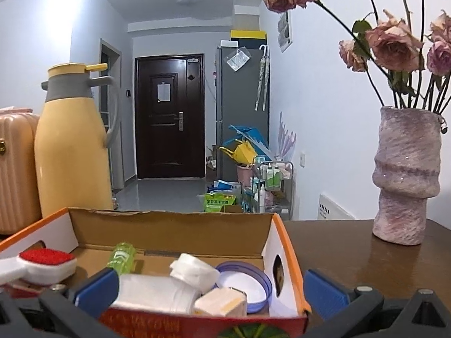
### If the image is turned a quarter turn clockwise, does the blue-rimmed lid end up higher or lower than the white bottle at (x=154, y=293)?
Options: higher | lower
lower

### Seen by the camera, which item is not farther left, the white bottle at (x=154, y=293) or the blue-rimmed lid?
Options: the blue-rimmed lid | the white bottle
the blue-rimmed lid

